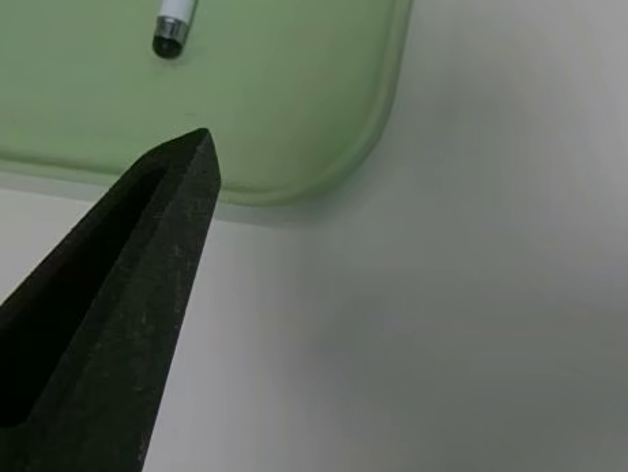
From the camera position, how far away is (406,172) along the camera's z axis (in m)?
0.241

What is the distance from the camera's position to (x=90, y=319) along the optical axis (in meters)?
0.090

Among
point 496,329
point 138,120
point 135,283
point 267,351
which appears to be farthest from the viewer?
point 138,120

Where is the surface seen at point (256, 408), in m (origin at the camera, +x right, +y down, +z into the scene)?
(-0.014, 0.045, 0.243)

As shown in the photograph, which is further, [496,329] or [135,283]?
[496,329]

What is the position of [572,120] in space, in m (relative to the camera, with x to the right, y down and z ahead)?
(0.069, -0.031, 0.227)

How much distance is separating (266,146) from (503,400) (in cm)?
9.7

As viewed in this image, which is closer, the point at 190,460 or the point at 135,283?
the point at 135,283

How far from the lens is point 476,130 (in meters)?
0.236

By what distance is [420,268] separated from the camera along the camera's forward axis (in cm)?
23.5

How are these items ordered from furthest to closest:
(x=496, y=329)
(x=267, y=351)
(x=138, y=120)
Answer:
(x=138, y=120), (x=267, y=351), (x=496, y=329)

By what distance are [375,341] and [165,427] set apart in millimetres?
62

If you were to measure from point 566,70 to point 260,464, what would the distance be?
132 millimetres

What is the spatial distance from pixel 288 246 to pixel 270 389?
0.127ft

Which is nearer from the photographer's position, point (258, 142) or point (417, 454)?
point (417, 454)

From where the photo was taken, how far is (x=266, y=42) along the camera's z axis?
0.859ft

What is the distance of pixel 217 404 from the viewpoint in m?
0.247

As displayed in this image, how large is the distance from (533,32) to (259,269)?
0.100m

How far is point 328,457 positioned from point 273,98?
0.100 m

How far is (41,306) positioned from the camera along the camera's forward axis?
0.093 m

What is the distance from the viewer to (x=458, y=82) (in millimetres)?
241

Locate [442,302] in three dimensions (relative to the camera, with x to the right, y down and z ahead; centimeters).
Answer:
(3.4, 1.7, 23.1)

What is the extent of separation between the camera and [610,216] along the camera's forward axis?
0.720ft
